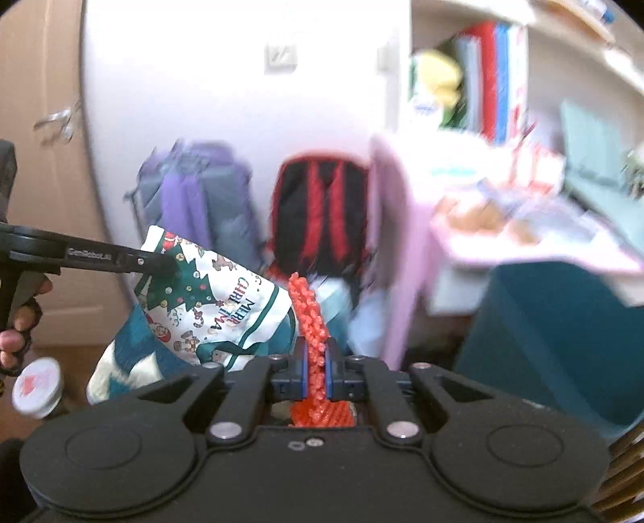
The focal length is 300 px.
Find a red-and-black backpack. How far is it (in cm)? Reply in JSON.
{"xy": [320, 196], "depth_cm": 78.7}
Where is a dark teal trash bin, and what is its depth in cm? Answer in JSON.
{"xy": [553, 338], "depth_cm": 32.8}
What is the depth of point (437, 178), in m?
0.509
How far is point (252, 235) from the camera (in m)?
0.792
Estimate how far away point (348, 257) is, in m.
0.831
